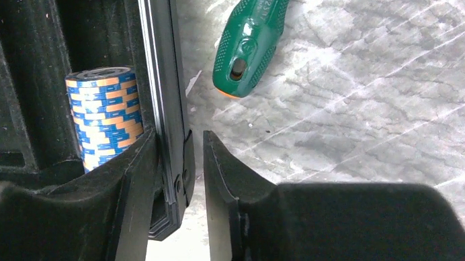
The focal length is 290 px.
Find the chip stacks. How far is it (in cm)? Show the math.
Location: (103, 113)
Edge pixels: (74, 123), (140, 111)
Size in pixels = √((140 − 74)² + (123 − 111)²) = 67 px
Actual size ≈ 3.4 cm
Depth = focal length × actual size / size in pixels = 290 × 3.4 / 67 = 14.7 cm
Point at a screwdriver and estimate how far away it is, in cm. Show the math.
Location: (254, 19)
Edge pixels: (237, 4), (283, 23)
Size in pixels = √((283 − 237)² + (23 − 4)²) = 50 px
Actual size ≈ 2.3 cm
Depth = focal length × actual size / size in pixels = 290 × 2.3 / 50 = 13.3 cm
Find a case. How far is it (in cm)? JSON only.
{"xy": [160, 39], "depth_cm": 12.4}
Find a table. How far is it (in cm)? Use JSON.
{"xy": [371, 73], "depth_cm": 15.2}
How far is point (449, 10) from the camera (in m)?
0.135
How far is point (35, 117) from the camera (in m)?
0.191
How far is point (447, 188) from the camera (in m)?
0.163
